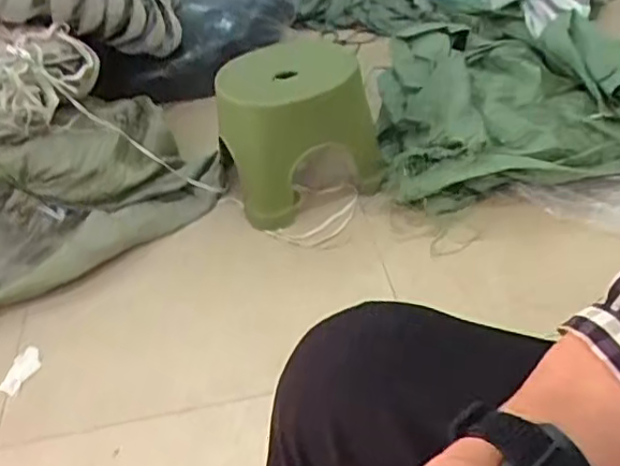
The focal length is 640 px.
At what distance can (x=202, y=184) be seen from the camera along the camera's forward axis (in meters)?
1.26

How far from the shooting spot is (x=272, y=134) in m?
1.08

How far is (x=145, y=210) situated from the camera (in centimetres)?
113.4

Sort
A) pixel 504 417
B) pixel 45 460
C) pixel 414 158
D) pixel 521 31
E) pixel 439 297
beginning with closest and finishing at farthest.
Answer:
pixel 504 417 → pixel 45 460 → pixel 439 297 → pixel 414 158 → pixel 521 31

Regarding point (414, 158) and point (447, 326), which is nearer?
point (447, 326)

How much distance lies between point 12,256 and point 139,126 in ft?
1.38

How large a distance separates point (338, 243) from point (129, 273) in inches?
13.60

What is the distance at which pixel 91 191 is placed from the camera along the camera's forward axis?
3.841 ft

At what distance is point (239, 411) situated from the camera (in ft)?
2.93

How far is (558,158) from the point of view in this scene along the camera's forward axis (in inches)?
42.04

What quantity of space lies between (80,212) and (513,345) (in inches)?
39.08

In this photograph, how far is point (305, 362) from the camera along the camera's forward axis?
410 millimetres

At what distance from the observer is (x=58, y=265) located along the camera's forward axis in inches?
42.08

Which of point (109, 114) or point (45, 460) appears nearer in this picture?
point (45, 460)

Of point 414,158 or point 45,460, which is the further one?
point 414,158

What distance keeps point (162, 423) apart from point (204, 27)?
3.546 feet

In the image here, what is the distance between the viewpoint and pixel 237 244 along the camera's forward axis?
1.10 m

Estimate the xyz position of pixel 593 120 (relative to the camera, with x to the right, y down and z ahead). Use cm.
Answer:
(48.7, -19.2, 109.9)

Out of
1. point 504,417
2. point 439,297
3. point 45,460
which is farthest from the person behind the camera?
point 439,297

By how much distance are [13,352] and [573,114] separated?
1.01m

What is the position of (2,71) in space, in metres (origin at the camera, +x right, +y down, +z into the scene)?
(-0.546, -0.287, 1.140)

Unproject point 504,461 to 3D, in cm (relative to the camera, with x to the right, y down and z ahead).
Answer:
(7.9, 9.2, 26.0)

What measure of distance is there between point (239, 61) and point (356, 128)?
0.23m
